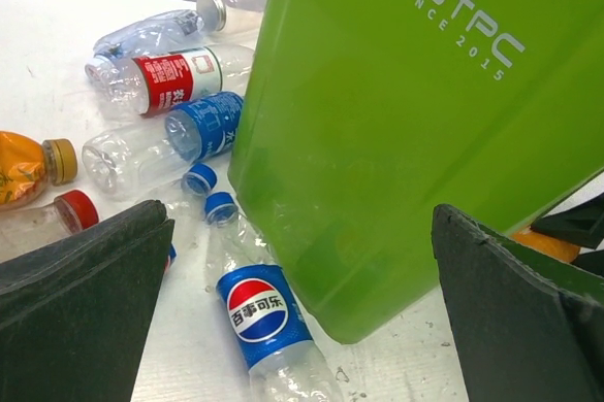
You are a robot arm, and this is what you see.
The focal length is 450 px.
[request] Which side should I shove the slanting bottle at (7, 234) from, right or left, so it slides out of the frame across the closer side edge?
[reply] Right
[request] To crop the slanting bottle at (7, 234) out of the photo while keeping the Pepsi bottle at (289, 375), which edge should you trim from: top or bottom?
[reply] Top
[request] Cutting the photo along a vertical line between the slanting bottle at (7, 234) and the Pepsi bottle at (289, 375), which half, left or right, would the Pepsi bottle at (289, 375) end up in?
[reply] Right
